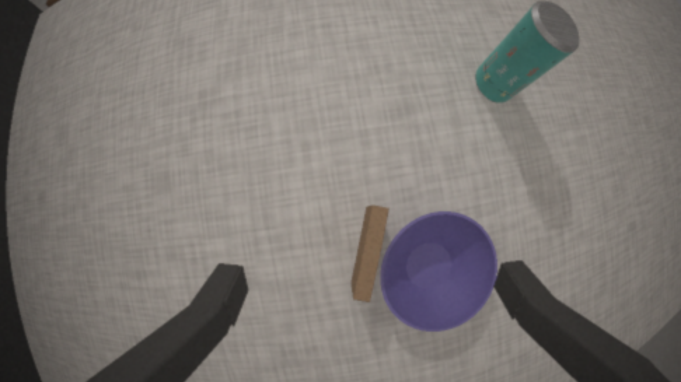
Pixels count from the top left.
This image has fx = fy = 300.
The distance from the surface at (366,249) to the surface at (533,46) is 8.5 inches.
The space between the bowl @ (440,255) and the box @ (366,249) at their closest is 0.2 inches.
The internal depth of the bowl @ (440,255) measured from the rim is 1.6 inches.
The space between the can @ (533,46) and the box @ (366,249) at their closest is 6.9 inches.
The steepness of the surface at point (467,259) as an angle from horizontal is 50 degrees.
